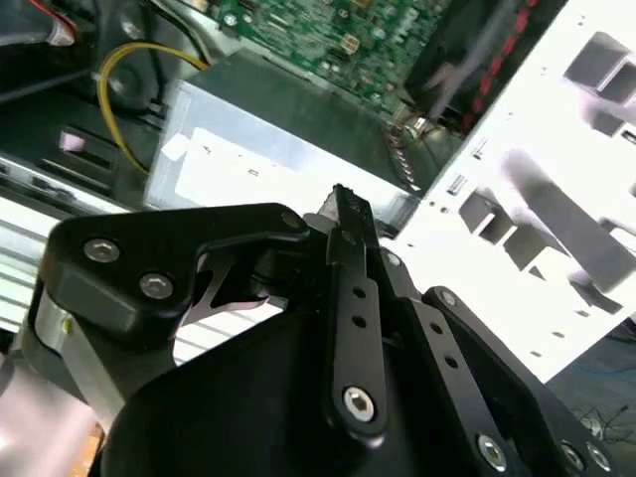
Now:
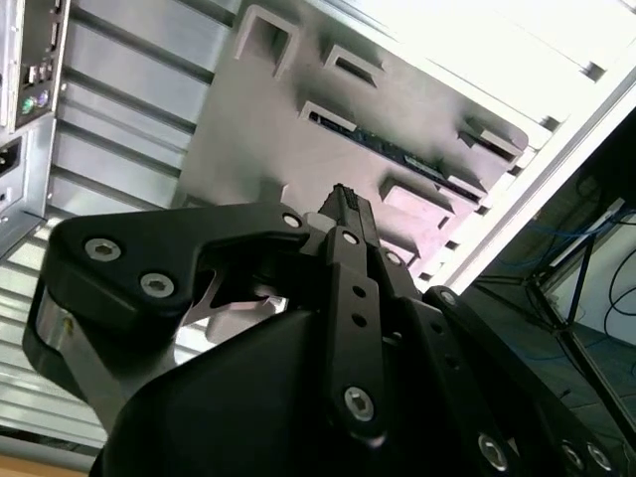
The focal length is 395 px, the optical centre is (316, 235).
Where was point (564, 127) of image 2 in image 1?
out of view
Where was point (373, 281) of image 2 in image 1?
on the gripper
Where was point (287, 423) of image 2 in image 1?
on the gripper
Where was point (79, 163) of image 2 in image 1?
hidden
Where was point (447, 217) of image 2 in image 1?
out of view
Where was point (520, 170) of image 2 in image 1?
out of view
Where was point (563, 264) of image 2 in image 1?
out of view
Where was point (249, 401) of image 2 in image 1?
on the gripper
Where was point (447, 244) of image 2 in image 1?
out of view
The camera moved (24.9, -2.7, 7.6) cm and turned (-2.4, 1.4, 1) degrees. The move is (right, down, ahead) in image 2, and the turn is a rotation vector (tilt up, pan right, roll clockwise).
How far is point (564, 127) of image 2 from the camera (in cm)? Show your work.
In image 1: out of view, so can't triangulate
Depth ≈ 28.0 cm
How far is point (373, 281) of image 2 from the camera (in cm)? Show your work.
In image 1: it moves with the camera, so can't triangulate
Depth ≈ 10.4 cm
